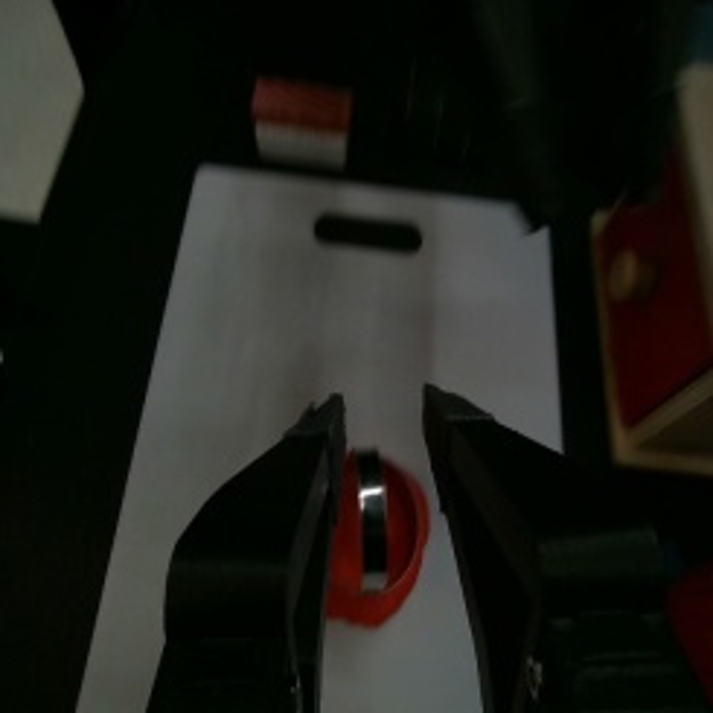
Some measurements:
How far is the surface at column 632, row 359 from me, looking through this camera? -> 28.9cm
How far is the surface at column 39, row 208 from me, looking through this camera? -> 33.9cm
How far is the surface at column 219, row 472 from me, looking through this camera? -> 28.5cm
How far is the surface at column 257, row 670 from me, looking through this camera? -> 6.7cm
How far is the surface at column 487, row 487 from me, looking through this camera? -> 9.2cm
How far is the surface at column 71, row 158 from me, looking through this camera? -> 35.4cm
